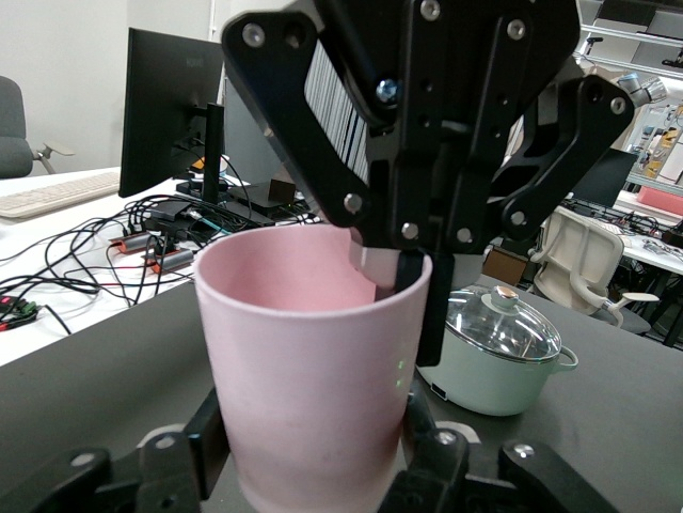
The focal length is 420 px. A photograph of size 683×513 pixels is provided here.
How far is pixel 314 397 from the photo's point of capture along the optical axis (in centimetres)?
10.3

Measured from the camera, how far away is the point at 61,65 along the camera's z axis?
203.4cm

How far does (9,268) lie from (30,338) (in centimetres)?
22.6

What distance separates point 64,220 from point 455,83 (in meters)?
1.124

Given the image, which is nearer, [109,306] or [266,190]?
[109,306]

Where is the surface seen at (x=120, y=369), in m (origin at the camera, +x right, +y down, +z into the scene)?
(-0.339, 0.163, 0.619)

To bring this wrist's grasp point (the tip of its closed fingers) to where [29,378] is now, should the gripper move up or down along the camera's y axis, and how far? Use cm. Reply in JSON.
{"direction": "down", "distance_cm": 10.1}

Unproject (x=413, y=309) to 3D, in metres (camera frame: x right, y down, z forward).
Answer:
(0.018, 0.013, 0.109)

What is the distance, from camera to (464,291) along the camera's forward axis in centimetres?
78.5

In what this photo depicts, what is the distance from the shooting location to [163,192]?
1.263 metres

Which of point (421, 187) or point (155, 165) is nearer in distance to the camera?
point (421, 187)

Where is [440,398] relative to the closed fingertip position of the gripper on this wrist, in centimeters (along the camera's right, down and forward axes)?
(17.7, 17.7, 55.7)

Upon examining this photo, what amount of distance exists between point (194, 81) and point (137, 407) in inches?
30.27

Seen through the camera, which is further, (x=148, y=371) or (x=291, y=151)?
(x=148, y=371)

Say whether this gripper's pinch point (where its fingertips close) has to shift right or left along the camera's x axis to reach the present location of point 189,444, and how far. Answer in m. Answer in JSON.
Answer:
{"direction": "left", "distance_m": 0.034}

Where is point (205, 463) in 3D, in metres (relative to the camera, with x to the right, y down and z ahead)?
(-0.043, 0.062, 0.127)

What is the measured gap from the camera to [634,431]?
2.509 ft

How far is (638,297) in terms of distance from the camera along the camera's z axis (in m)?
1.824

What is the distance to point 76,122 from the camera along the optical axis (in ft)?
7.137

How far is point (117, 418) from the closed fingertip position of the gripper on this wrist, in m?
0.501

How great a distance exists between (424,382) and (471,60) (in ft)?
2.280

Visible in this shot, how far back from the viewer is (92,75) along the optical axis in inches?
85.39

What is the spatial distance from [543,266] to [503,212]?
6.994ft

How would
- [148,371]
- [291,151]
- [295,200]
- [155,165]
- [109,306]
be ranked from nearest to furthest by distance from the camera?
[291,151] < [148,371] < [109,306] < [155,165] < [295,200]

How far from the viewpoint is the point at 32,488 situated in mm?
94

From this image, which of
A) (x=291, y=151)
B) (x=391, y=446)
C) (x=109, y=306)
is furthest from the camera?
(x=109, y=306)
